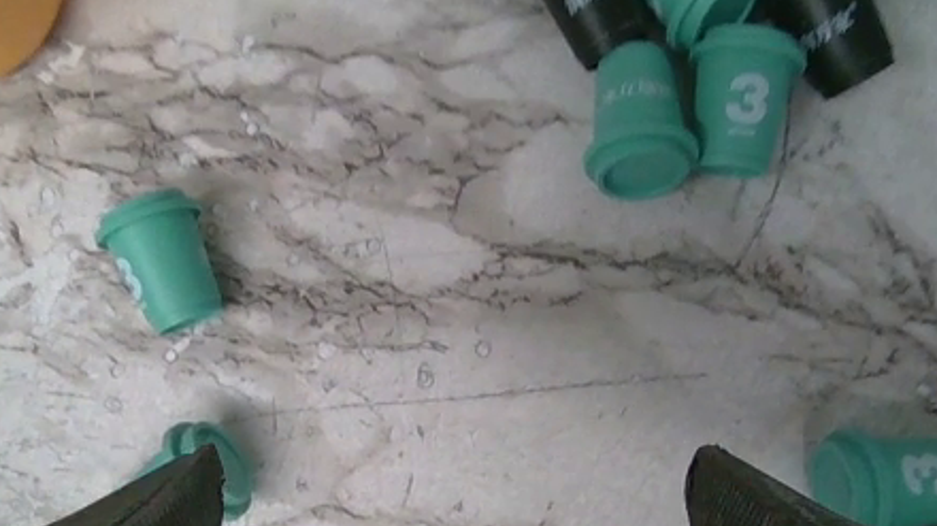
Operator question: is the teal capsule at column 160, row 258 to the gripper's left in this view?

Yes.

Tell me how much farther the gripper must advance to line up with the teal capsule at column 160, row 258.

It's 12.3 cm.

